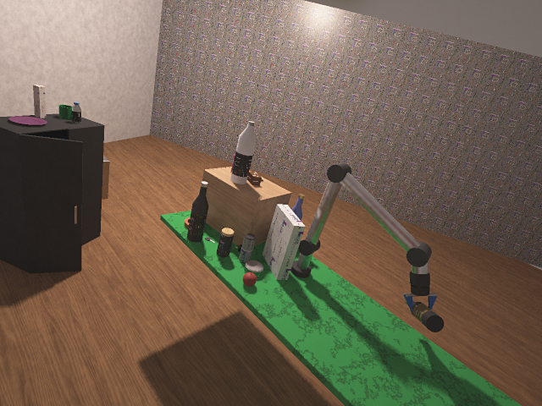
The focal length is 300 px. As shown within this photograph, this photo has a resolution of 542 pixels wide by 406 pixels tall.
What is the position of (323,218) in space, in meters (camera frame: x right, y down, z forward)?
(0.230, 0.068, 1.305)

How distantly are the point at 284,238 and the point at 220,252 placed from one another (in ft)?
1.014

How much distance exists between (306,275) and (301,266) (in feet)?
0.154

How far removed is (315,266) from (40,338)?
147.6 cm

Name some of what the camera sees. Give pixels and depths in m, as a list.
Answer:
- jar [225, 242]: 1.364 m
- bottle [244, 155]: 1.472 m
- box [283, 241]: 1.318 m

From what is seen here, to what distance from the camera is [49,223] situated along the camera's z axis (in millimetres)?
1823

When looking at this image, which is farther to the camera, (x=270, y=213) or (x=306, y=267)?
(x=270, y=213)

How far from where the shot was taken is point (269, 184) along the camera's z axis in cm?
164.0

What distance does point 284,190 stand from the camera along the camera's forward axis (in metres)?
1.614

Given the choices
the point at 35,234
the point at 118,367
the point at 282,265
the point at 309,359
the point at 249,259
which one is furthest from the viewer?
the point at 35,234

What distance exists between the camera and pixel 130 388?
1.453m

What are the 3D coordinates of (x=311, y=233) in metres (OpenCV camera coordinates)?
(0.181, 0.139, 1.347)

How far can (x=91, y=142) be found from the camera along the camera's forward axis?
2023mm

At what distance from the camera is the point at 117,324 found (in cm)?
175.0

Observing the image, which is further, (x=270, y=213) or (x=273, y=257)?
(x=270, y=213)

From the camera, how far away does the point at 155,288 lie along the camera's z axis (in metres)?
2.074

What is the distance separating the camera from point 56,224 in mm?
1841

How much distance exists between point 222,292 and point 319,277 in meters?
1.003
